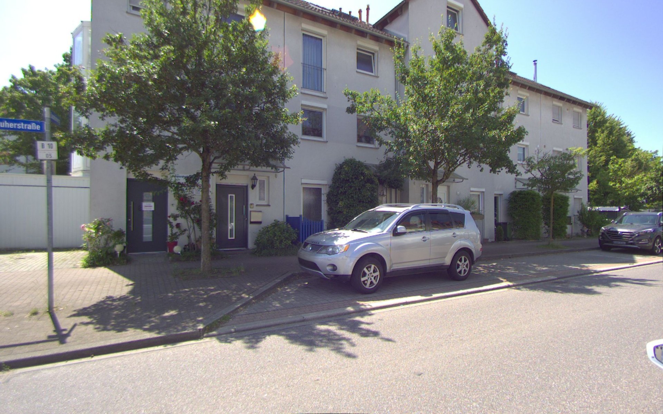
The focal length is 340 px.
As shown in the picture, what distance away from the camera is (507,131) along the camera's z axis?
9.16 m

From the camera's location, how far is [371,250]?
6.66m

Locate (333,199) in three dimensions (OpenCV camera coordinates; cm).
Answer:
(-3, -36, 1233)

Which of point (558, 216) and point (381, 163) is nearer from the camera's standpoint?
point (381, 163)

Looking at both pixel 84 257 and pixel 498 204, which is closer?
pixel 84 257

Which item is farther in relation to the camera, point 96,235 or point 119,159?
point 96,235

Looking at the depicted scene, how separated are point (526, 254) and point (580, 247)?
4245 millimetres

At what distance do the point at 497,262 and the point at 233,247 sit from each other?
26.7ft

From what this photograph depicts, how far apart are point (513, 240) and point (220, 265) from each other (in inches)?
523

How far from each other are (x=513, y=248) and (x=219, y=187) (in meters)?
10.6

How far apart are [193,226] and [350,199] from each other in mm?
5111

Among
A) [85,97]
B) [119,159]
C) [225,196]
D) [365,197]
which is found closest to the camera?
[85,97]

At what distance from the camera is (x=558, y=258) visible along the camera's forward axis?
36.8 feet

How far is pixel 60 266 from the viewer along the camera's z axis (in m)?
7.51

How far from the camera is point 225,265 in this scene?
7884 millimetres

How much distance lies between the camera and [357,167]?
1202 cm

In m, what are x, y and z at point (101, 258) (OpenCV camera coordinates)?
(-5.62, 1.13, 8.20)

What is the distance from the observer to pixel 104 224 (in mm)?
8367

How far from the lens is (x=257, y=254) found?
32.8ft

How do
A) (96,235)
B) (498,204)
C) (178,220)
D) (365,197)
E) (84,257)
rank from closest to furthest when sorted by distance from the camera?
(84,257) → (96,235) → (178,220) → (365,197) → (498,204)

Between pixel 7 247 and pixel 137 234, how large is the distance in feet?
16.2

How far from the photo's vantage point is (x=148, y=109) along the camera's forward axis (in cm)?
630

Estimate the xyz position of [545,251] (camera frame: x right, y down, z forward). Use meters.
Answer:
(7.99, 1.54, 12.85)
